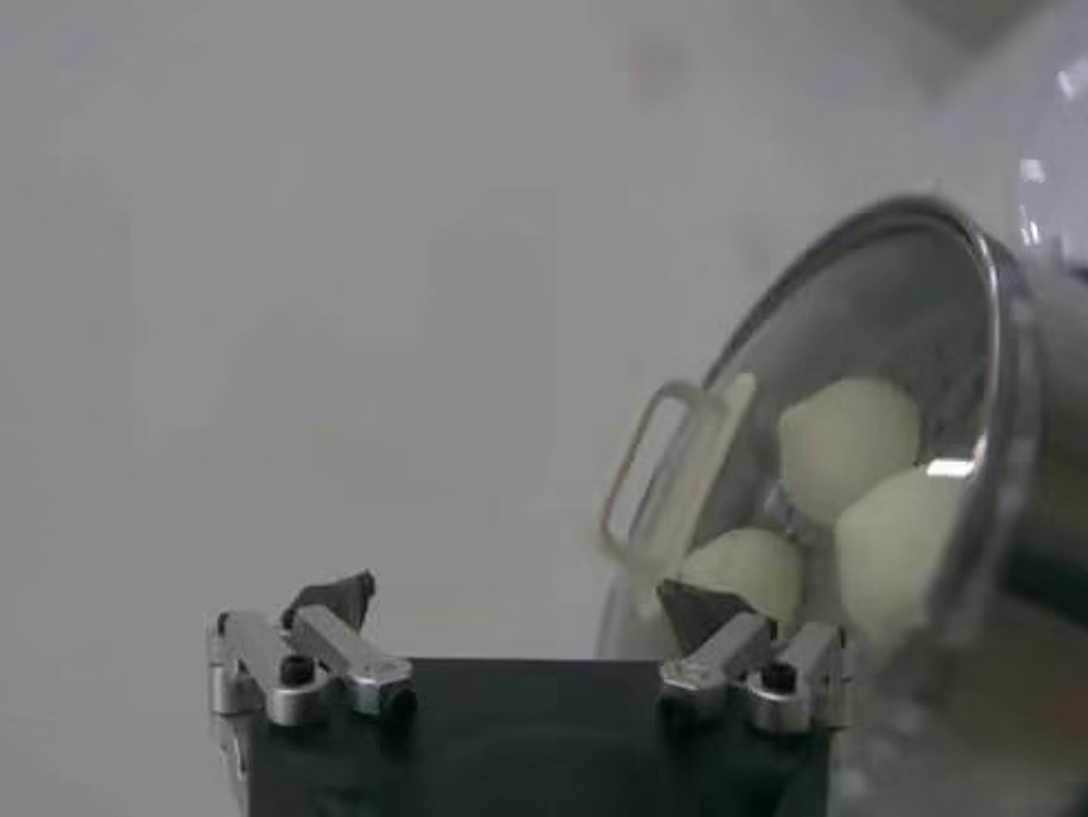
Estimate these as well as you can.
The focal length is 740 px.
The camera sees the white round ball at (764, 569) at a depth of 401 mm.
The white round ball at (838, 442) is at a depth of 373 mm.
